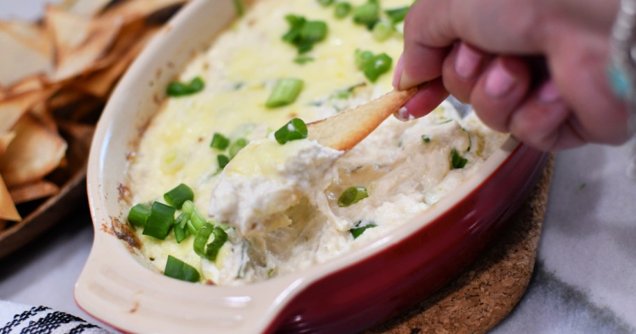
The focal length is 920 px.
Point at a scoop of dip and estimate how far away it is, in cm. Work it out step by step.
Location: (270, 184)
Endpoints: (210, 215), (337, 150)
Size in pixels = sqrt((337 - 210)**2 + (215 - 150)**2) = 143 px
Actual size ~ 4.7 cm
Distance from the camera = focal length * actual size / size in pixels = 920 * 4.7 / 143 = 30.2 cm
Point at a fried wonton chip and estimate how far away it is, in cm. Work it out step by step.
Location: (357, 121)
Endpoints: (316, 141), (415, 90)
Size in pixels = sqrt((415 - 316)**2 + (141 - 90)**2) = 111 px
Actual size ~ 3.8 cm
Distance from the camera = focal length * actual size / size in pixels = 920 * 3.8 / 111 = 31.5 cm
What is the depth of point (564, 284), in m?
0.344
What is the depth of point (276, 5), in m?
0.465
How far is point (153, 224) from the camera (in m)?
0.343
